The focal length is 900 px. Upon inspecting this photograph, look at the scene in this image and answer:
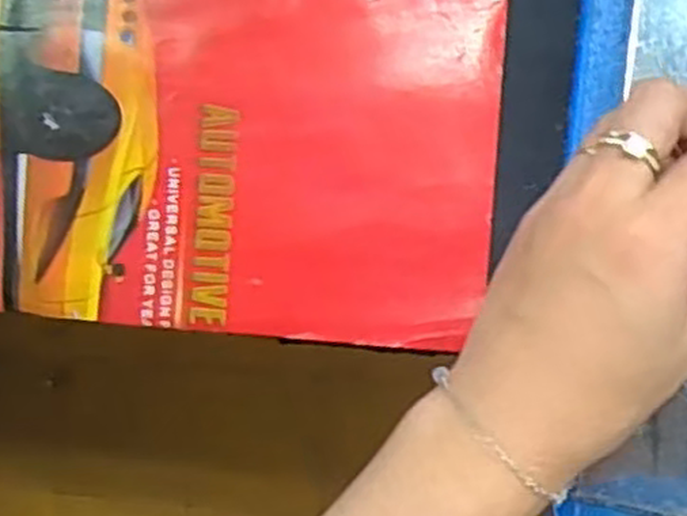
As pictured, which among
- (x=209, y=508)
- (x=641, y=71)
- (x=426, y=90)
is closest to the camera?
(x=641, y=71)

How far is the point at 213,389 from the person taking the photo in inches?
50.01

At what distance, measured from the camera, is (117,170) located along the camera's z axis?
481 millimetres

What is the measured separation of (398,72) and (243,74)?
0.080 metres

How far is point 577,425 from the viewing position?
0.263 meters

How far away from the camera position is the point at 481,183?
1.469ft

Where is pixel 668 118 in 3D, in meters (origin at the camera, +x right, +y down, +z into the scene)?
(0.099, -0.042, 0.271)

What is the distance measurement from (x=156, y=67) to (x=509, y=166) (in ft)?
0.624

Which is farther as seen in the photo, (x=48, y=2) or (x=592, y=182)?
(x=48, y=2)

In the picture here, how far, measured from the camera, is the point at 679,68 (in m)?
0.332

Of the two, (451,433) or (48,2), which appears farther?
(48,2)

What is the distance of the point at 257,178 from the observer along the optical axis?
1.536ft

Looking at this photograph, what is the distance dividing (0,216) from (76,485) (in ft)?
2.909

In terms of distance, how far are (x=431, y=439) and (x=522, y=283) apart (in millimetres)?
57

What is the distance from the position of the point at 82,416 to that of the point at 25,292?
2.741 feet

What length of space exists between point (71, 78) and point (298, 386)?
85.7 cm

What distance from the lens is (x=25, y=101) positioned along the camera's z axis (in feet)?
1.607

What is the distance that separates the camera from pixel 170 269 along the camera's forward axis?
1.559 ft

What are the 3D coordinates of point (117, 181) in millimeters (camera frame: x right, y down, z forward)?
(-120, -41, 482)

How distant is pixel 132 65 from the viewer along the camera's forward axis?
1.564 ft

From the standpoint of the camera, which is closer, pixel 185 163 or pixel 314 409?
pixel 185 163

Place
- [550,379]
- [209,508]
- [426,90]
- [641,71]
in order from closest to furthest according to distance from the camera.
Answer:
[550,379] → [641,71] → [426,90] → [209,508]

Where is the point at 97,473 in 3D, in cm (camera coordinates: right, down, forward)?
(-35.0, 30.6, 127.5)
